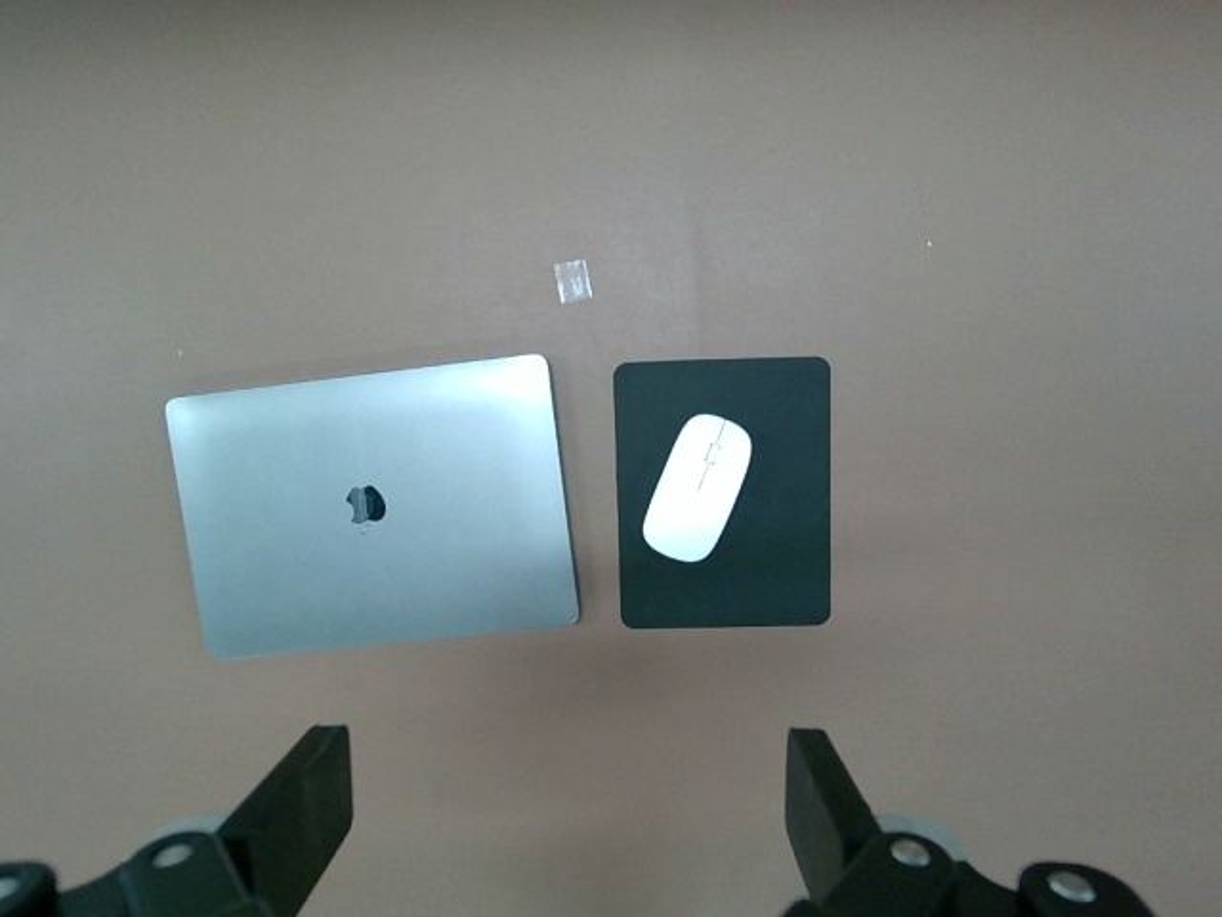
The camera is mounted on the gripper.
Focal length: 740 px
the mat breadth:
16.1 cm.
